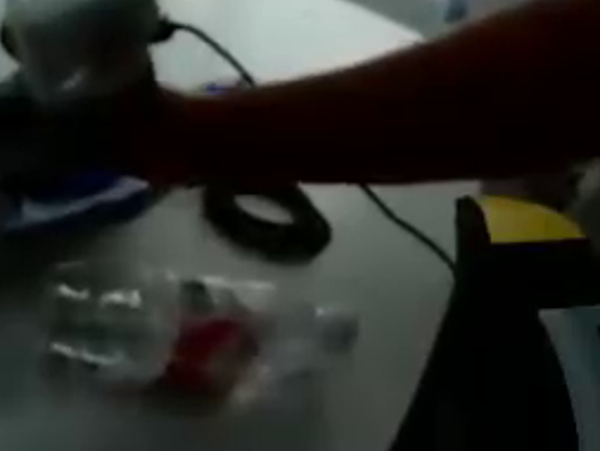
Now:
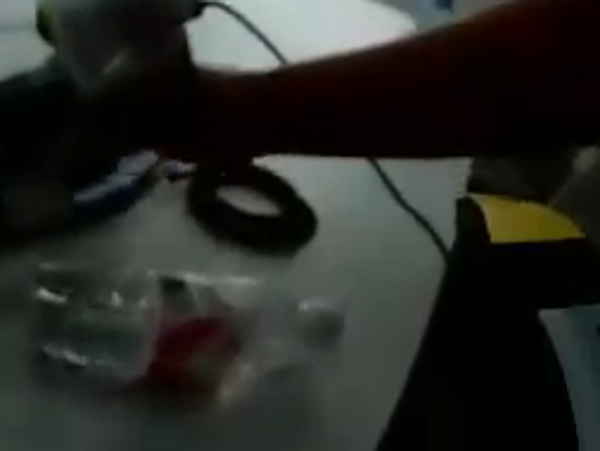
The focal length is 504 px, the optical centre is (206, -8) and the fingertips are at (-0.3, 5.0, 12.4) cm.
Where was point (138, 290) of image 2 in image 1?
[158, 292]
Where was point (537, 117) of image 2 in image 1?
[528, 132]
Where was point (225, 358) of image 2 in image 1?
[242, 360]
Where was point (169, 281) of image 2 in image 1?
[189, 283]
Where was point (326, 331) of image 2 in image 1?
[341, 336]
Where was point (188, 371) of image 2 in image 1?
[205, 372]
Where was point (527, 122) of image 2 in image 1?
[519, 137]
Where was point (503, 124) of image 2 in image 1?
[494, 140]
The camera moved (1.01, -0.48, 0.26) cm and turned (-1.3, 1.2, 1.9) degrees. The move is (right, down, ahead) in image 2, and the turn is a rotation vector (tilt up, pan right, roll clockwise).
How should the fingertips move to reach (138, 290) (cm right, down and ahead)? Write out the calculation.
In image 1: (158, 292)
Lens distortion: too large to triangulate
Depth ~ 21.9 cm
Right of the camera ~ -3.4 cm
Down from the camera ~ 14.9 cm
From the fingertips = (right, down, depth) - fingertips = (-3.4, 14.9, 21.9) - (-0.3, 5.0, 12.4) = (-3.1, 9.9, 9.5) cm
Would closing now pinch that exact spot? no
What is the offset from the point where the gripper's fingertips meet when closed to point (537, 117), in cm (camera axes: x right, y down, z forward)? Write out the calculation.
In image 1: (528, 132)
Lens distortion: too large to triangulate
Depth ~ 21.3 cm
Right of the camera ~ 17.0 cm
Down from the camera ~ 6.4 cm
From the fingertips = (right, down, depth) - fingertips = (17.0, 6.4, 21.3) - (-0.3, 5.0, 12.4) = (17.3, 1.4, 8.9) cm
Would closing now pinch that exact spot? no
